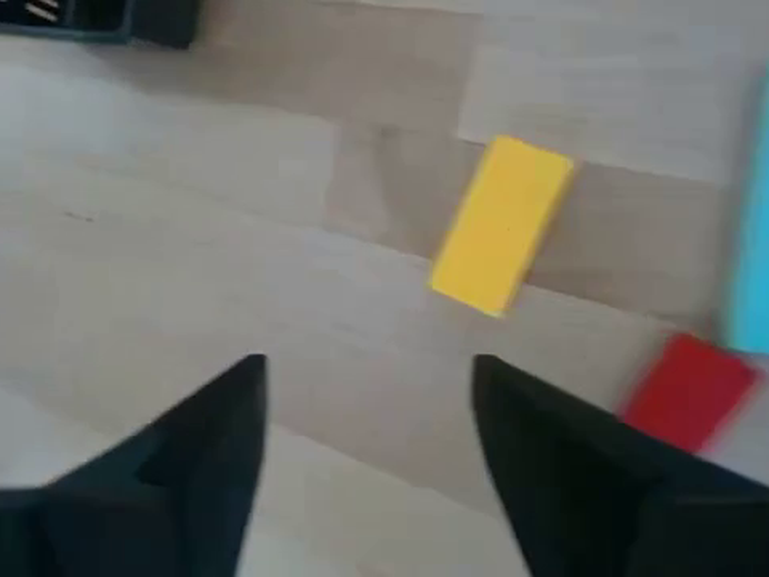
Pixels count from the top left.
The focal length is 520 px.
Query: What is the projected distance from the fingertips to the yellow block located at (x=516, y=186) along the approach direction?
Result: Roughly 8.3 cm ahead of the tips.
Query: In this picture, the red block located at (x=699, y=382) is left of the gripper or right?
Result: From what I can see, right.
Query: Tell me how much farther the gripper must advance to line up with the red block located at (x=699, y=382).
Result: Estimated 4.4 cm.
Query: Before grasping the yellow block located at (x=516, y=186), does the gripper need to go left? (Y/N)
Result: N
